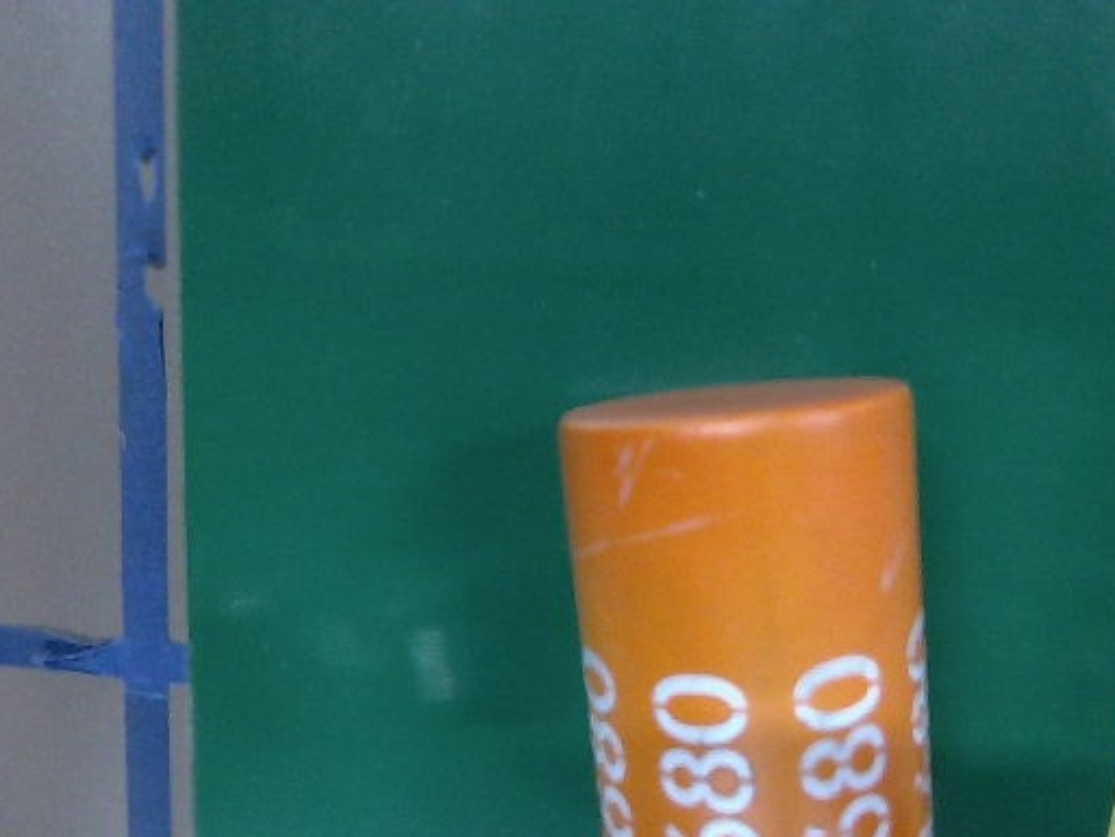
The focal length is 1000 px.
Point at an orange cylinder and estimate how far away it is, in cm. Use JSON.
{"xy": [742, 516], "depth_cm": 11.8}
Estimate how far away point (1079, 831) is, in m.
0.17
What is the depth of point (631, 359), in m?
0.15
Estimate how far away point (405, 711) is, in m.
0.16
